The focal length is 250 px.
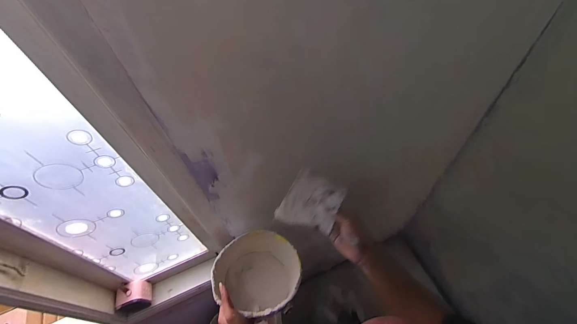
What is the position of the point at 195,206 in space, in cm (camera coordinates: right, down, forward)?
(-21.1, 10.1, 57.0)

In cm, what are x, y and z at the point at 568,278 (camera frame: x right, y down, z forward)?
(78.7, 32.8, 70.6)

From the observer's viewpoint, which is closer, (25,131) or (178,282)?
(25,131)

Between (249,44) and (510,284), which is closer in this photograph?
(249,44)

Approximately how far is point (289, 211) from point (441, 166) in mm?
876

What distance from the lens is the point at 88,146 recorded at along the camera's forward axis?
466 millimetres

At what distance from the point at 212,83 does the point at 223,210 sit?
287 mm

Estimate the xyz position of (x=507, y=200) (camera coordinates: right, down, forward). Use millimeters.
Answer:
(717, 127, 824)

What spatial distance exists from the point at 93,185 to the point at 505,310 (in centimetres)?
141.6

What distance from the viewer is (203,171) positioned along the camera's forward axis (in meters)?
0.480

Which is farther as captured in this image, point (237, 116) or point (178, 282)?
point (178, 282)

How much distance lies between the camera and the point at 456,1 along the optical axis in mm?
536

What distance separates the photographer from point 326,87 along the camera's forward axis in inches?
19.23

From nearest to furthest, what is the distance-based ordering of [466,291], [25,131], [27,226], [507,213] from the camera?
[25,131]
[27,226]
[507,213]
[466,291]

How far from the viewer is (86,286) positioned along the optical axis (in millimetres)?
780

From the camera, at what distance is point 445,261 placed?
3.946 ft

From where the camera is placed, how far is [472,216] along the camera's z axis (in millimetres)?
1013

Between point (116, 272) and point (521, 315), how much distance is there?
4.582ft

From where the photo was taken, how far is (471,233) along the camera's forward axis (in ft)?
3.392

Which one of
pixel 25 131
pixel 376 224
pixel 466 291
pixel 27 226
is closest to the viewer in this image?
pixel 25 131

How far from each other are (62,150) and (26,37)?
205 millimetres

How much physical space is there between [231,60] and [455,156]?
95.2 centimetres

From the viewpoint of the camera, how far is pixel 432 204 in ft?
3.969
